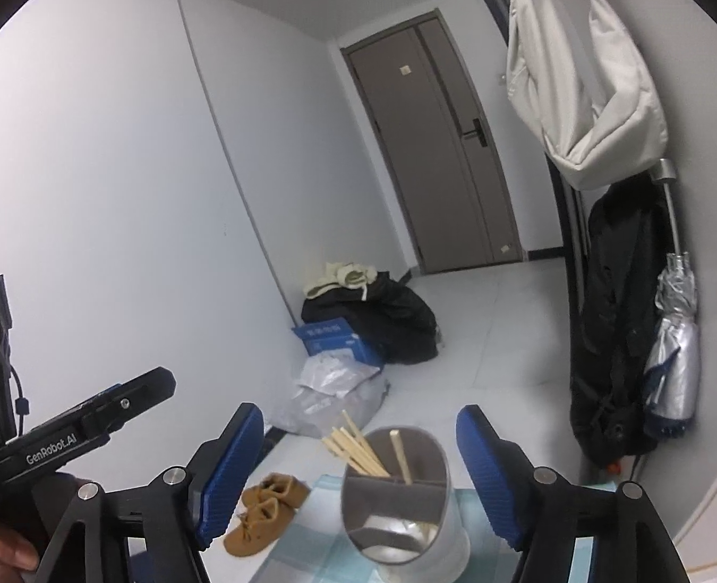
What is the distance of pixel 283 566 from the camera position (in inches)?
12.30

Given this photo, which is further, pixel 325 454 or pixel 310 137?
pixel 310 137

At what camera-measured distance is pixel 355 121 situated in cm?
228.6

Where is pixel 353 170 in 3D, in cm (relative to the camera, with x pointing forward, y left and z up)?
(215.9, 3.6, 83.9)

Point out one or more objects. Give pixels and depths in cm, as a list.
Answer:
- holder [404, 512]: 26.8 cm

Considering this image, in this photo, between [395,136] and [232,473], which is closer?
[232,473]

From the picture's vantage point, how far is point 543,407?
3.036 feet

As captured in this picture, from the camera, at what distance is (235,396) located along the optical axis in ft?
3.72

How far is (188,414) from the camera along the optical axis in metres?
0.96

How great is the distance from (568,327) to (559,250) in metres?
1.03

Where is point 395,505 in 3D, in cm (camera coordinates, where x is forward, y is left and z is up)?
(26.9, -3.7, -20.7)

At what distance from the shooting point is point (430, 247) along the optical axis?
8.459 ft

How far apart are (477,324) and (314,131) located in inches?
57.71

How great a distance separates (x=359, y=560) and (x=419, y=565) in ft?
0.47

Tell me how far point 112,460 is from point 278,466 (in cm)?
62.6

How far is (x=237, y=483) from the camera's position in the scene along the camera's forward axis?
0.09 meters

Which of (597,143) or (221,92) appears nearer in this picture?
(597,143)

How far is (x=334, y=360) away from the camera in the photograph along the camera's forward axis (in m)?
1.37
